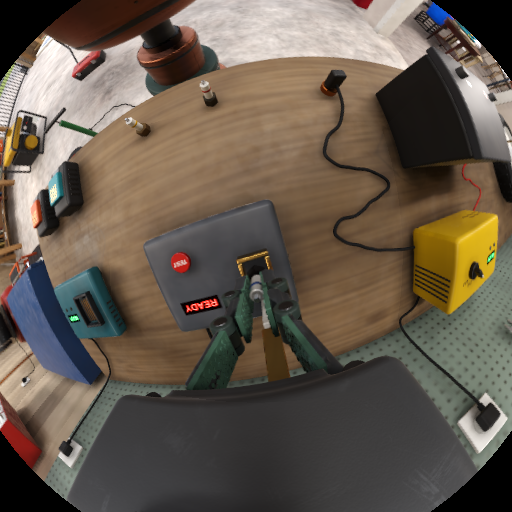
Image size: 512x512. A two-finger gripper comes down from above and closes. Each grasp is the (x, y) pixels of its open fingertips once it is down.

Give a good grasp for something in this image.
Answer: [[130, 134], [143, 118]]

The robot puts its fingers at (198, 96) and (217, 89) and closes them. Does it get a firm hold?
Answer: Yes

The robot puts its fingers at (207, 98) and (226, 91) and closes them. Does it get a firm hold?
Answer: No

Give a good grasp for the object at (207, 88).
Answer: [[197, 97], [218, 88]]

